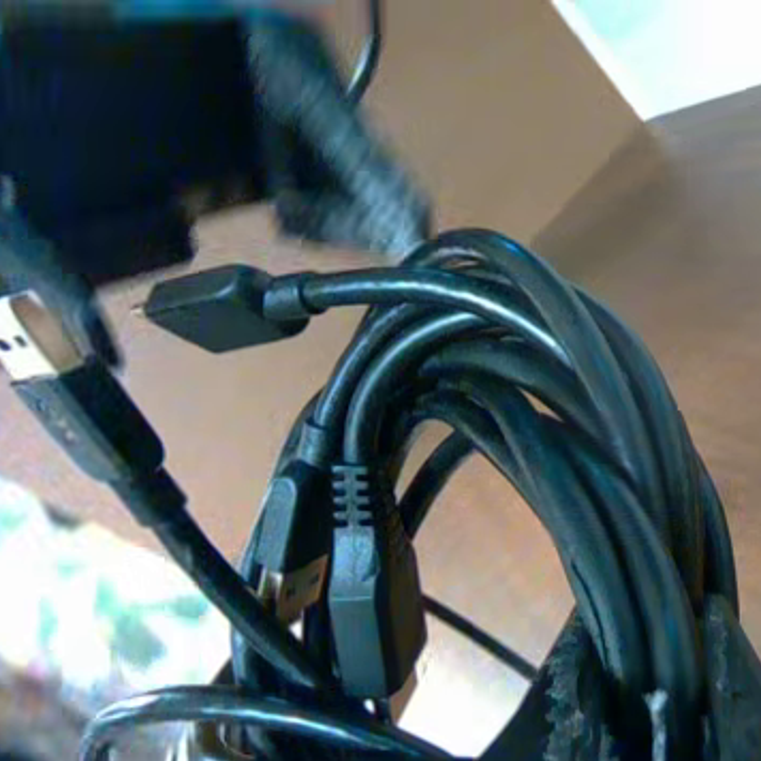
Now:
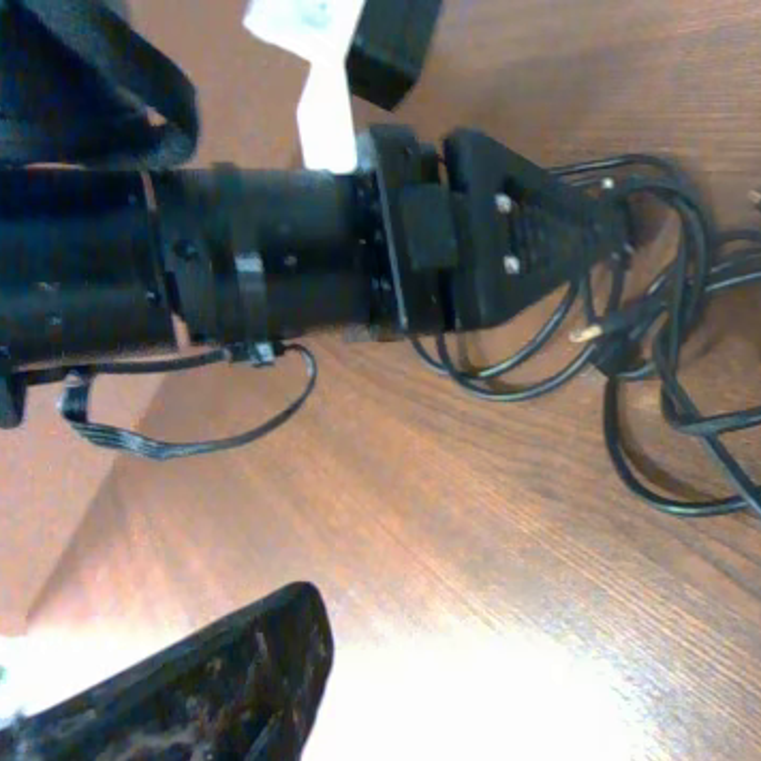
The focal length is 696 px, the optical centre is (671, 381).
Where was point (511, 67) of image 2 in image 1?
[744, 169]
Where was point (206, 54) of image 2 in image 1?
[492, 144]
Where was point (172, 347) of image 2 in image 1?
moved
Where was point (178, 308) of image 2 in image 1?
moved
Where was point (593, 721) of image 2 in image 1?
hidden
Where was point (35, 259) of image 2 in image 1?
moved
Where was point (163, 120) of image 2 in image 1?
moved
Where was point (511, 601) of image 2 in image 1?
hidden
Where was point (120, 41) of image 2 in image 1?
moved
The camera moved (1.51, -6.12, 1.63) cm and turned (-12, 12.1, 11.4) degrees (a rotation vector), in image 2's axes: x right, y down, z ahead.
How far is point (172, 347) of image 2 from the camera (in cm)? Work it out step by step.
In image 1: it moved, so can't triangulate
Estimated depth: about 19.9 cm
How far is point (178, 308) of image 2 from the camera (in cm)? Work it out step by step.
In image 1: it moved, so can't triangulate
Estimated depth: about 19.3 cm
